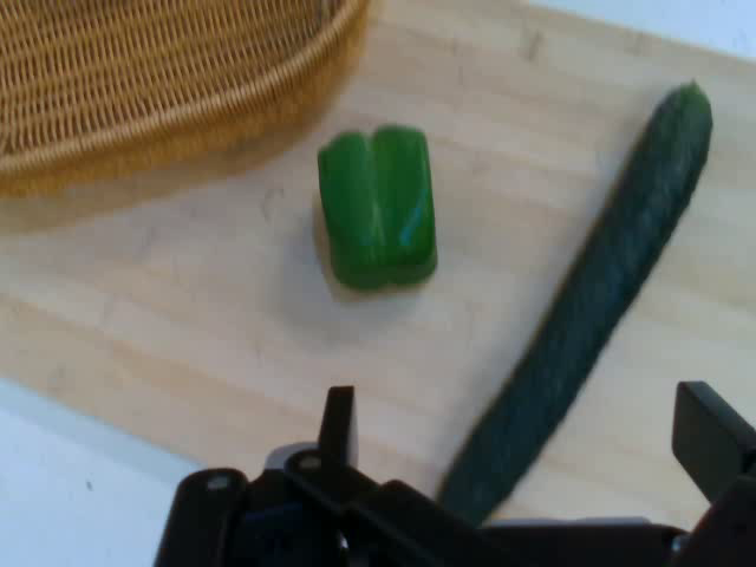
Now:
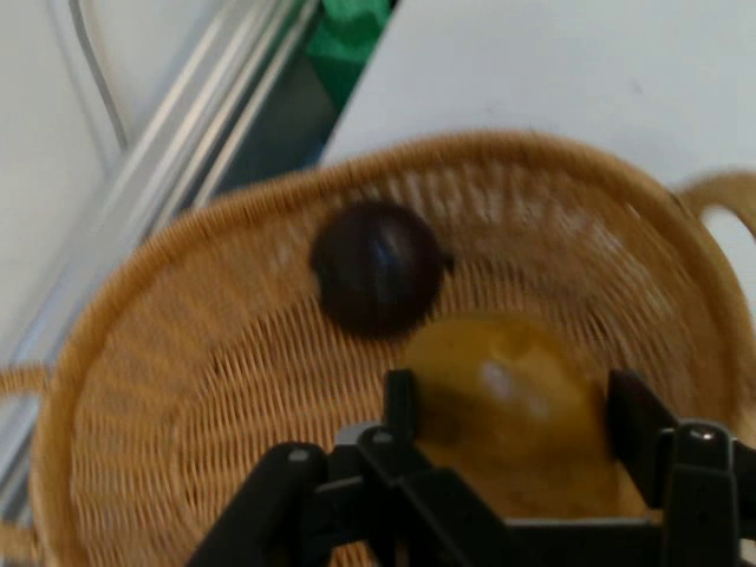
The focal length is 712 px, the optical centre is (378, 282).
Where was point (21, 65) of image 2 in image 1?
out of view
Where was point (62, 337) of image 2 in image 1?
out of view
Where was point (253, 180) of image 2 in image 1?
out of view
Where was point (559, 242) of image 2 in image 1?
out of view
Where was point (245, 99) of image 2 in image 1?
out of view
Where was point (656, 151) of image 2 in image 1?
out of view
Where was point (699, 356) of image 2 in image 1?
out of view
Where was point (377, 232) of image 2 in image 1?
out of view
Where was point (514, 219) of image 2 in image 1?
out of view
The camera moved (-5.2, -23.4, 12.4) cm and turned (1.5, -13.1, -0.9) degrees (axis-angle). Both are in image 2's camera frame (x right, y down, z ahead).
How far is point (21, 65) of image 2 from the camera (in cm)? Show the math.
Match in image 1: out of view, so can't triangulate
Depth by eye ≈ 51.8 cm
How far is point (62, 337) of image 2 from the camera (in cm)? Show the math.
Match in image 1: out of view, so can't triangulate
Depth by eye ≈ 53.1 cm
